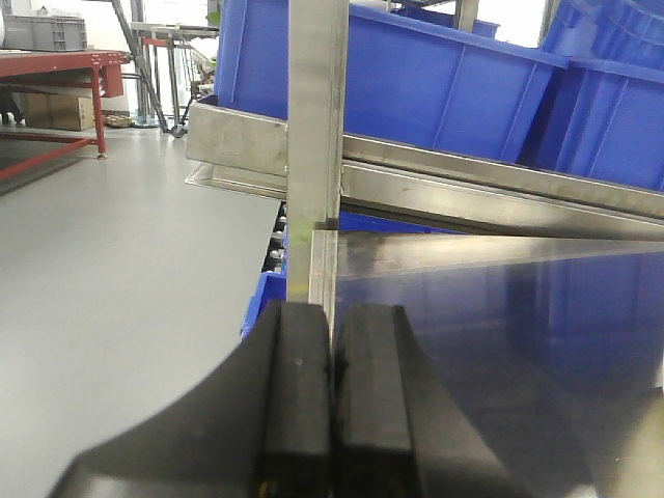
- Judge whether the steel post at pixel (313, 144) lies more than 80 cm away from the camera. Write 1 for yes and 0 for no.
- 0
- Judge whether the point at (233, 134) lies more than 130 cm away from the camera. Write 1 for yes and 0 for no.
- 0
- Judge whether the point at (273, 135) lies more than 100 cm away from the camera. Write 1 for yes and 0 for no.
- 0
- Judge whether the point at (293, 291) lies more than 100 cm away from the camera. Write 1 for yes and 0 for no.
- 0
